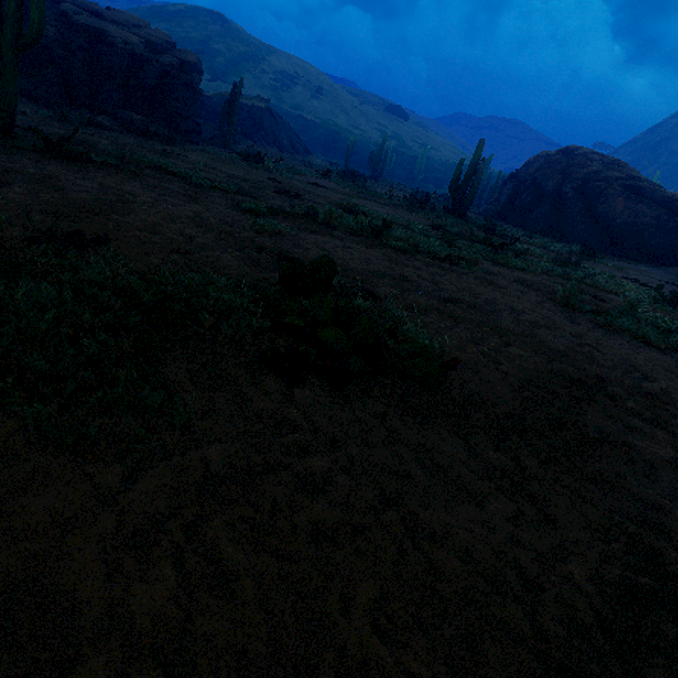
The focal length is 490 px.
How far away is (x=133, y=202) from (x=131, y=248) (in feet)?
7.12

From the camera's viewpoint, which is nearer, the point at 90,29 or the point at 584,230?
the point at 90,29

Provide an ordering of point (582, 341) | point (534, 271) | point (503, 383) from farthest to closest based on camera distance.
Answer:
point (534, 271) > point (582, 341) > point (503, 383)

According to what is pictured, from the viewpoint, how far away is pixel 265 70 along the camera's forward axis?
68617 mm

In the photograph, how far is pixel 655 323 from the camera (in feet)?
25.1

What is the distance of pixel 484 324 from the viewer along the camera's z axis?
512 centimetres

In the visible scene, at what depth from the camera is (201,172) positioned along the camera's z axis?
10129 mm

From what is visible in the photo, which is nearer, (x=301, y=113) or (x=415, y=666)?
(x=415, y=666)

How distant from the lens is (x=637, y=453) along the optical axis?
3170 mm

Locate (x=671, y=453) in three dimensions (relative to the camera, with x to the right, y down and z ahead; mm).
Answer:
(2052, 694, 3330)

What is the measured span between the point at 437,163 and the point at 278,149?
4017 cm

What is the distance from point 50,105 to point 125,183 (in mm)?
12660

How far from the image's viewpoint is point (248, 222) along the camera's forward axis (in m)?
6.65

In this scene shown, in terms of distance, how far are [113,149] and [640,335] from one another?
403 inches

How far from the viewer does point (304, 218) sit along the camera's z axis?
8.73 m

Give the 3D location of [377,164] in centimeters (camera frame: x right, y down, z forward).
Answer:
(312, -1448, 3951)

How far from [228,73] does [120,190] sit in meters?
67.7

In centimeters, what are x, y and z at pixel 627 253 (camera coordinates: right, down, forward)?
(1310, -405, 2337)

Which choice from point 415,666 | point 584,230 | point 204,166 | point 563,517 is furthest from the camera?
point 584,230

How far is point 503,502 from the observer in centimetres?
223

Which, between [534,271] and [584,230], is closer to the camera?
[534,271]

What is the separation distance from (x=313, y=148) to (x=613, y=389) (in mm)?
61287

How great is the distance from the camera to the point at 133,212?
5.42 metres
